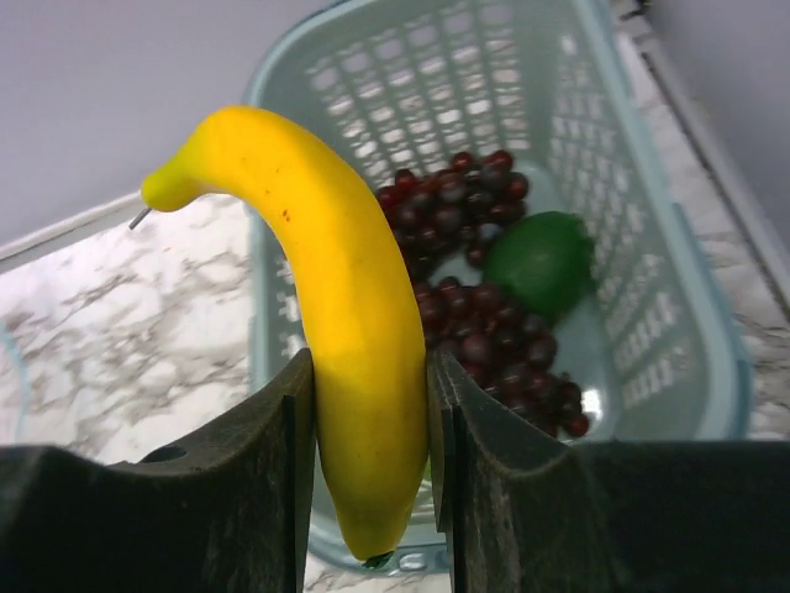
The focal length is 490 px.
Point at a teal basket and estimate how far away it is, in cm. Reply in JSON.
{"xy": [401, 83], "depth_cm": 32.0}
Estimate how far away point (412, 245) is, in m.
0.36
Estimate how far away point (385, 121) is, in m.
0.35
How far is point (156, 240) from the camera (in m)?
0.51
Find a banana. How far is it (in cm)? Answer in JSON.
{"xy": [248, 153], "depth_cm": 15.1}
